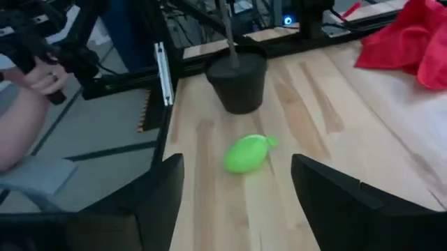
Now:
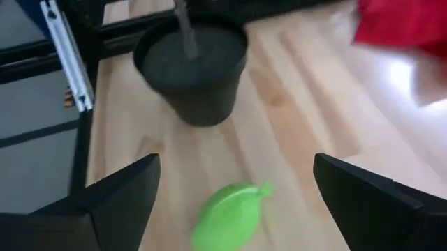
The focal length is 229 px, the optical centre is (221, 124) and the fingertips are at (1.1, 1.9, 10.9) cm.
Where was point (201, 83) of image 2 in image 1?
[237, 78]
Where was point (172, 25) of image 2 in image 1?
[226, 52]
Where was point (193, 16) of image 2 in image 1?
[237, 46]
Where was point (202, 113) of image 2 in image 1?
[238, 101]
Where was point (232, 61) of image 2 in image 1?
[257, 67]
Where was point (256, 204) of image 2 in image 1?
[265, 146]
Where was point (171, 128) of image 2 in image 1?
[219, 115]
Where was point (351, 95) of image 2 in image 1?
[345, 97]
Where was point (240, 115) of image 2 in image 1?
[264, 108]
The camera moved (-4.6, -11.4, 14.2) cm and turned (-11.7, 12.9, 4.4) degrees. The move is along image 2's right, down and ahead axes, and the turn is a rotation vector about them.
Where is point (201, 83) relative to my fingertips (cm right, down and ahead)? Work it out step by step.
Same point in image 1: (237, 78)
Lens distortion: small
With the camera's turn undone = (237, 78) rotated by (11.7, -12.9, -4.4) degrees = (179, 26)
Disparity in y = 26 - 83 = -57 px
Pixels from centre = 26 - 124 = -98 px
Depth = (focal length * move down - pixels from centre * move ahead) / disparity = (229 * (-11.4) - (-98) * 14.2) / (-57) = (-2610.6 - (-1391.6)) / (-57) = -1219 / (-57) = 21.4 cm
Right of the camera = (x - centre x) * depth / focal length = (201 - 221) * 21.4 / 229 = -1.9 cm
Down from the camera = (y - centre y) * depth / focal length = (83 - 124) * 21.4 / 229 = -3.8 cm
From the fingertips = (right, down, depth) - fingertips = (-1.9, -3.8, 21.4) - (1.1, 1.9, 10.9) = (-3.0, -5.7, 10.5) cm
Between the fingers? no
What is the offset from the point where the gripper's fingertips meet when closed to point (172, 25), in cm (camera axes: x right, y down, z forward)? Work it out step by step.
Same point in image 1: (226, 52)
Lens distortion: small
With the camera's turn undone = (226, 52) rotated by (11.7, -12.9, -4.4) degrees = (163, -5)
Disparity in y = -5 - 25 = -30 px
Pixels from centre = -5 - 124 = -129 px
Depth = (focal length * move down - pixels from centre * move ahead) / disparity = (229 * (-11.4) - (-129) * 14.2) / (-30) = (-2610.6 - (-1831.8)) / (-30) = -778.8 / (-30) = 26.0 cm
Right of the camera: about -5.5 cm
Down from the camera: about -11.4 cm
From the fingertips = (right, down, depth) - fingertips = (-5.5, -11.4, 26.0) - (1.1, 1.9, 10.9) = (-6.6, -13.3, 15.1) cm
Between the fingers? no
